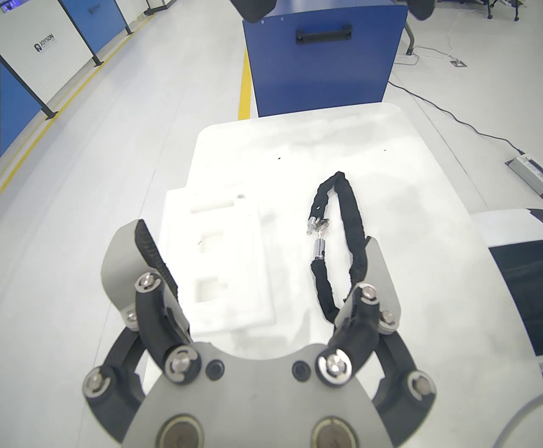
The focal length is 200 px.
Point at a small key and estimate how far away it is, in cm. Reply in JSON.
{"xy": [320, 224], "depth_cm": 39.5}
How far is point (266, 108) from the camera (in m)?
0.661
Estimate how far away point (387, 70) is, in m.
0.542
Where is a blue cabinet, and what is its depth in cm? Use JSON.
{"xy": [322, 55], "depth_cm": 52.7}
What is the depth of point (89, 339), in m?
0.938
